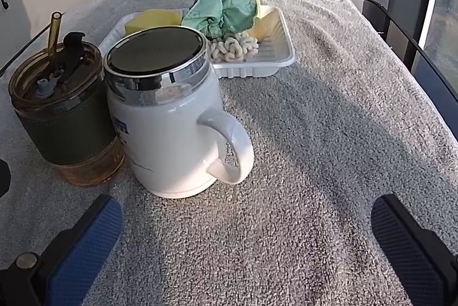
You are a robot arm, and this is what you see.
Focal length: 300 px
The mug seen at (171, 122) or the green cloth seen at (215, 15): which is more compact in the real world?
the green cloth
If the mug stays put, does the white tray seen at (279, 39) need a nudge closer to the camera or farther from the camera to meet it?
closer
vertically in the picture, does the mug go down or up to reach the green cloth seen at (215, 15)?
up
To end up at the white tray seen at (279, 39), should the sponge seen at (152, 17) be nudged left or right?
right
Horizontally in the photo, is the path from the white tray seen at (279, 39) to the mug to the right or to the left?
left
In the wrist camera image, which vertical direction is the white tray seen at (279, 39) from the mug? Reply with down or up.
up
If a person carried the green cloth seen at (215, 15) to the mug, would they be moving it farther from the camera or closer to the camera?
closer
